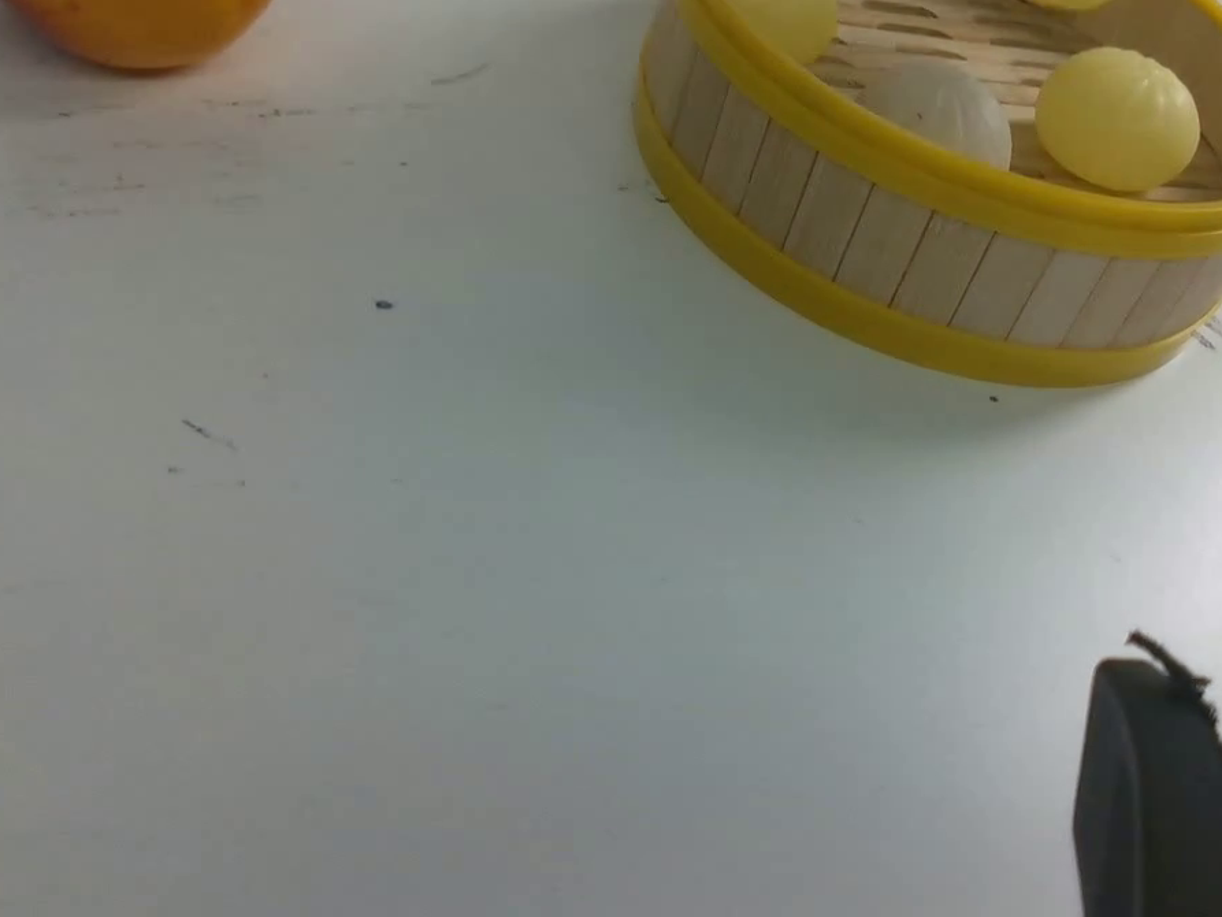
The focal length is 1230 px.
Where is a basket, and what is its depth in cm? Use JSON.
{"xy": [1013, 275], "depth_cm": 35.3}
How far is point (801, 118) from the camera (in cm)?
34.3
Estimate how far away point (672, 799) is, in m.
0.256
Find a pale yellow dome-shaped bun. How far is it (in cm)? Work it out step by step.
Pixel: (1115, 111)
Edges: (1045, 83), (1192, 157)
Span in pixels = √((1192 - 1045)² + (157 - 83)²) = 165 px
Real span ≈ 5.5 cm
Depth = focal length × real span / span in pixels = 1230 × 5.5 / 165 = 41.0 cm
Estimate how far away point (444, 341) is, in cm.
32.7
